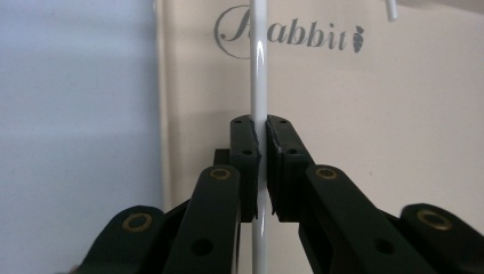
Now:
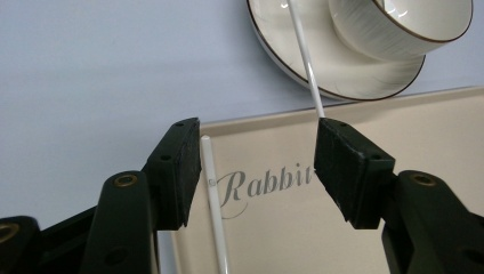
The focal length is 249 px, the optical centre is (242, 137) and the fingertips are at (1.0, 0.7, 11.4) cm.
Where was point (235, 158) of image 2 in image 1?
out of view
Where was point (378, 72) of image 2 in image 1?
out of view
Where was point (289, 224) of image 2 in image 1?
[313, 89]
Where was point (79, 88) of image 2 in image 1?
out of view
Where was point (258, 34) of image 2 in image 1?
out of view
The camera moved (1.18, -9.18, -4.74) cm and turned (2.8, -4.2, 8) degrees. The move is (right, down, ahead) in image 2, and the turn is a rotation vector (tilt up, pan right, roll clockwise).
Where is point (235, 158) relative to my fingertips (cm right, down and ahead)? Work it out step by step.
In image 1: out of view, so can't triangulate
Estimated depth: about 18.7 cm
Right of the camera = (x - centre x) * depth / focal length = (235 - 242) * 18.7 / 249 = -0.5 cm
Down from the camera = (y - centre y) * depth / focal length = (158 - 137) * 18.7 / 249 = 1.6 cm
Offset = (right, down, depth) - fingertips = (-0.5, 1.6, 18.7) - (1.0, 0.7, 11.4) = (-1.5, 0.9, 7.3) cm
Between the fingers? no
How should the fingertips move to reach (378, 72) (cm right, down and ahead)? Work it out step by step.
In image 1: out of view, so can't triangulate
Estimated depth: about 23.6 cm
Right of the camera: about 13.1 cm
Down from the camera: about -6.2 cm
Offset = (right, down, depth) - fingertips = (13.1, -6.2, 23.6) - (1.0, 0.7, 11.4) = (12.1, -6.9, 12.2) cm
Between the fingers? no
